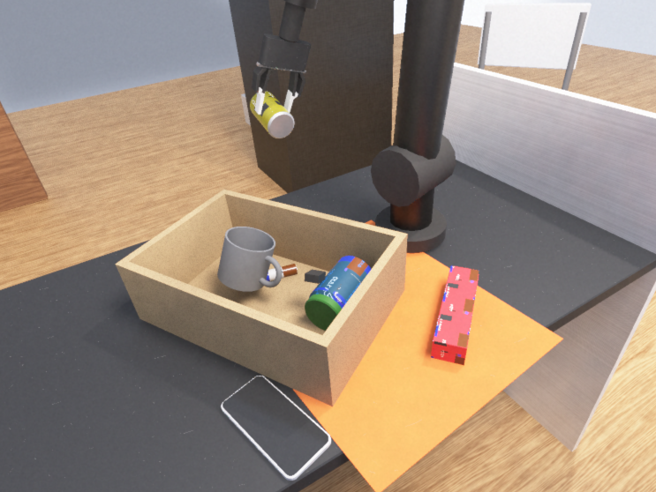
distance from the box at 456,316 to the spot at 435,200? [millimetres] Roughly is fine. Answer: 411 mm
Using depth, how far is the can at 273,116 from the mug at 247,263? [millimetres] Roughly is fine. Answer: 422 mm
Need the farther of the box at 456,316 and the can at 273,116 from the camera. Answer: the can
